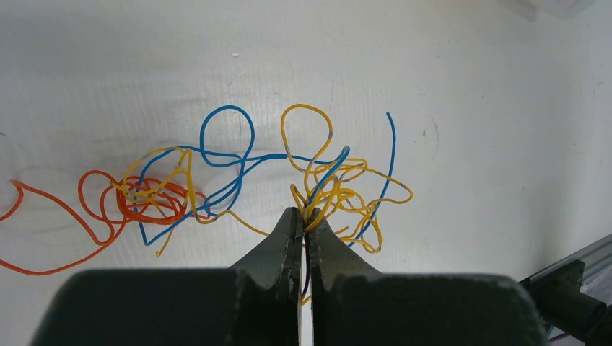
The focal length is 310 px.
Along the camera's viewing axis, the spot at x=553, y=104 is 14.8 inches out.
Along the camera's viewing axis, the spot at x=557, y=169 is 16.3 inches out.
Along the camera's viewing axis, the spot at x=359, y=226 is 11.2 inches out.
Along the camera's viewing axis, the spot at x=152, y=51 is 7.5 inches out.
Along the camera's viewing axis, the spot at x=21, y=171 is 6.9 inches out.
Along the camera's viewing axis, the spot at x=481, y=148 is 13.3 inches out.
